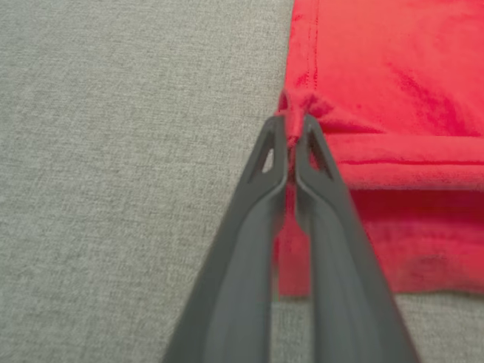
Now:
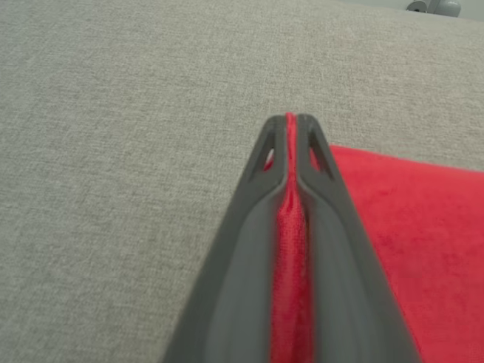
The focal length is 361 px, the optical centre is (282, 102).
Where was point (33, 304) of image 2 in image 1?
[79, 109]
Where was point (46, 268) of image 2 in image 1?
[86, 91]
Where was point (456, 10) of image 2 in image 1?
out of view
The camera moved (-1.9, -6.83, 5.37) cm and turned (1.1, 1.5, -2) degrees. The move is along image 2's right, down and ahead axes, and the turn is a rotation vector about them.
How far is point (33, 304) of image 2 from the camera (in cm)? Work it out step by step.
Same point in image 1: (79, 109)
Lens distortion: too large to triangulate
Depth by eye: about 12.2 cm
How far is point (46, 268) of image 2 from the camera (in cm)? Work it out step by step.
Same point in image 1: (86, 91)
Lens distortion: too large to triangulate
Depth by eye: about 13.0 cm
